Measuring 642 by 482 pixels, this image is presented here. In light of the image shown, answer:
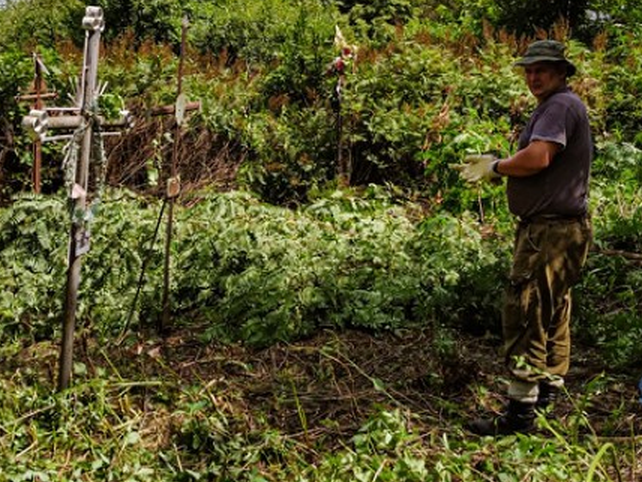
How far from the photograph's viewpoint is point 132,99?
908cm

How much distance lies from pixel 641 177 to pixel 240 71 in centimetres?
596

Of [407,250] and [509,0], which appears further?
[509,0]

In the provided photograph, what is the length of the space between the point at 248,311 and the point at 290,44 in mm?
6377

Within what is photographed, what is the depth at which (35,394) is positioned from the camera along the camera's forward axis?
4.05 meters

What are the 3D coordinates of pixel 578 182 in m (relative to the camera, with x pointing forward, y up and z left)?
(4.04, 0.29, -1.25)

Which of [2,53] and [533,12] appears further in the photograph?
[533,12]

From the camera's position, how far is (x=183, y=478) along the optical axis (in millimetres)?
3544

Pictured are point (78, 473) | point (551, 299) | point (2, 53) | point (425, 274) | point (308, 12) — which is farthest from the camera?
point (308, 12)

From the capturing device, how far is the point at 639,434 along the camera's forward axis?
3.97 metres

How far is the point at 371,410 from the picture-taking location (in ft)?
13.9

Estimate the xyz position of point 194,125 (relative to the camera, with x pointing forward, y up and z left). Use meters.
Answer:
(9.16, 1.33, 1.45)

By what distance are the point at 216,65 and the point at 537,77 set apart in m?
8.58

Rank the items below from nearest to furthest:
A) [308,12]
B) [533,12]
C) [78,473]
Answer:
1. [78,473]
2. [308,12]
3. [533,12]

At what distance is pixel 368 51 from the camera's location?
10647 millimetres

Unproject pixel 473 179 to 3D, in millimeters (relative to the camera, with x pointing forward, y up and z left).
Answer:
(4449, 340, -820)

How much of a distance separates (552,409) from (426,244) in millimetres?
2303

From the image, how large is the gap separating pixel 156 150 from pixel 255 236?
2550mm

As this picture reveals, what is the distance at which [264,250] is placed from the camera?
19.5ft

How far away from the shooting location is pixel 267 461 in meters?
3.71

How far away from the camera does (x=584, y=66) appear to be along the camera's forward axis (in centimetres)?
1036

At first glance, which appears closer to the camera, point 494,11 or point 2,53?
point 2,53

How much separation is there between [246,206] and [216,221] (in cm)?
91
